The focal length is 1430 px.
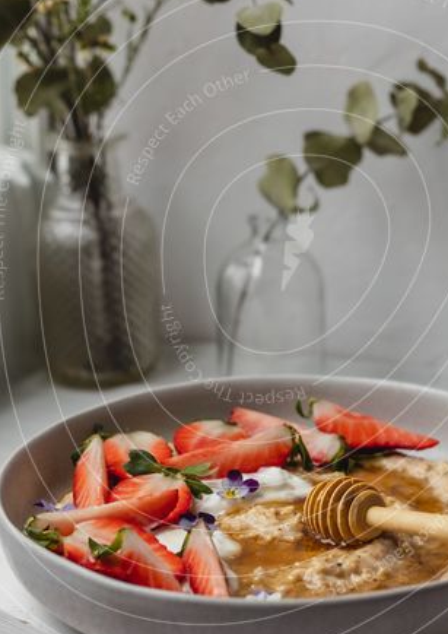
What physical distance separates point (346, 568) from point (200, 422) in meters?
0.18

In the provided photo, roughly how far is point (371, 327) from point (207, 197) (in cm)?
16

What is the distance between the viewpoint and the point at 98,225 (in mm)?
1016

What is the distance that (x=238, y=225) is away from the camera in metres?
1.10

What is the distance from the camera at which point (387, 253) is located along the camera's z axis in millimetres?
1051

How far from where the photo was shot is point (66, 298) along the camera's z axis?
103 cm

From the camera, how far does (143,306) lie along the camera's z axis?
1042 mm

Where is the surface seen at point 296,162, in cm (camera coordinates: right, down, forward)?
(5, -11, 105)

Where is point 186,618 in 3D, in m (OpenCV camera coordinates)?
(-0.02, 0.12, 0.58)

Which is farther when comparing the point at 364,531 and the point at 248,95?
the point at 248,95

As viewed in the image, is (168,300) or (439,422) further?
(168,300)

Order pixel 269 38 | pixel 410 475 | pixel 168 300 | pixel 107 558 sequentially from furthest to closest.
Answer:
1. pixel 168 300
2. pixel 269 38
3. pixel 410 475
4. pixel 107 558

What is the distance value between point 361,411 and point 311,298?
0.21 metres

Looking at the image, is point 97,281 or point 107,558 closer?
point 107,558

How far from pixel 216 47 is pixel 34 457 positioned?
0.42m

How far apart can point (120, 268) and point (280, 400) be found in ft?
0.76

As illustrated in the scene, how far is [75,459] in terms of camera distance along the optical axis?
77cm

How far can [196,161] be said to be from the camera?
3.56 feet

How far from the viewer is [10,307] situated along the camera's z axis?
3.47ft

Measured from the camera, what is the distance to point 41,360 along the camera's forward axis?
1.08 meters

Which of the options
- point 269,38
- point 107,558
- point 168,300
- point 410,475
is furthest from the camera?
point 168,300

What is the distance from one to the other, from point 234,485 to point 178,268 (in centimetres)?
41

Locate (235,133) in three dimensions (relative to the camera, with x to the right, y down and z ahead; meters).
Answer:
(0.01, -0.14, 1.07)
